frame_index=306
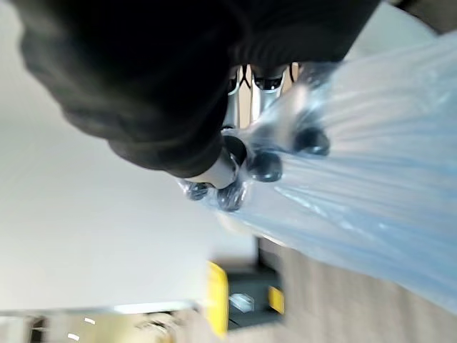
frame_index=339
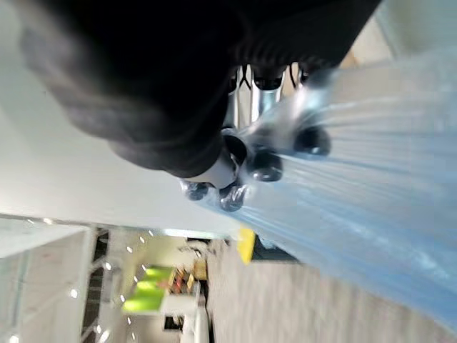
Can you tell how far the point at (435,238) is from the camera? 0.142 m.
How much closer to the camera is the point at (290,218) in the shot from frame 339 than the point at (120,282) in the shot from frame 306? 1.124 m.
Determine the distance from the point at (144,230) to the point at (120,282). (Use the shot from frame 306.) 0.306 m.
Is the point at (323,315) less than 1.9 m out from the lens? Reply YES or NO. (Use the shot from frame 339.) YES.
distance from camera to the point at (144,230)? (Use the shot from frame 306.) 1.421 m.
